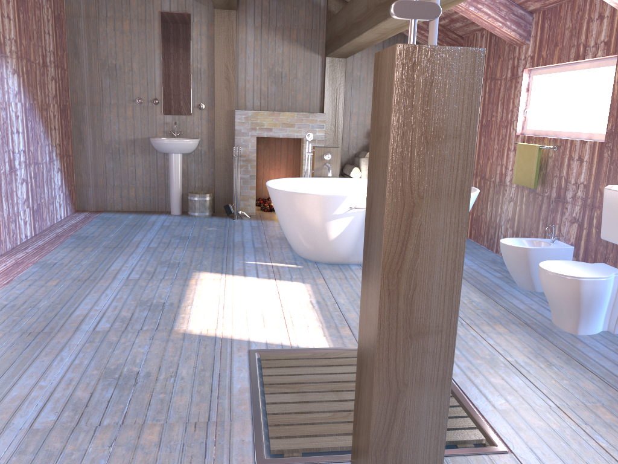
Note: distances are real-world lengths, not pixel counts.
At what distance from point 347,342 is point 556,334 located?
134cm

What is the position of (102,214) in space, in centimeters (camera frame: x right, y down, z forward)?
(-253, -22, 654)

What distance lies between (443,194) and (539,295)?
9.54ft

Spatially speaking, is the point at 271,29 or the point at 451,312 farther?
the point at 271,29

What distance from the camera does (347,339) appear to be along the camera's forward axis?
10.3ft

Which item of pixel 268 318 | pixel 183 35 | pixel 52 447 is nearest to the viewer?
pixel 52 447

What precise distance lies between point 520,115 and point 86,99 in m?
4.92

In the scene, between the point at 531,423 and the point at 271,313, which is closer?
the point at 531,423

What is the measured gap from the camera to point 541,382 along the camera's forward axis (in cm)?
270

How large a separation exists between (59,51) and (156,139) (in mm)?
1428

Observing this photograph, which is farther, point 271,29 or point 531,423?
point 271,29

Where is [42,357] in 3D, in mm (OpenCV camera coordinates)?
(-1384, 650, 2779)

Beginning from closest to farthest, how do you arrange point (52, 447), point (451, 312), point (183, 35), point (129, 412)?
point (451, 312) < point (52, 447) < point (129, 412) < point (183, 35)

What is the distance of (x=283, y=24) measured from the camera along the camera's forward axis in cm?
658

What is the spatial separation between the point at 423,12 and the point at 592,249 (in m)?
2.84

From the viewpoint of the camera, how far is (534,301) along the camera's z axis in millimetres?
3917

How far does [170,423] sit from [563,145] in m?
3.58

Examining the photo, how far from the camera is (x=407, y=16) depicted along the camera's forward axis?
5.63ft

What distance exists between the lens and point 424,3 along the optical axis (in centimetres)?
171

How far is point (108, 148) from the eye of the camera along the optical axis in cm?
662

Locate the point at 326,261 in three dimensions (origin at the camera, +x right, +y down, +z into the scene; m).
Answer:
(0.15, 0.26, 4.66)

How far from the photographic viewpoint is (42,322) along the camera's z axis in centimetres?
323

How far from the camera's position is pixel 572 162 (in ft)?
13.5
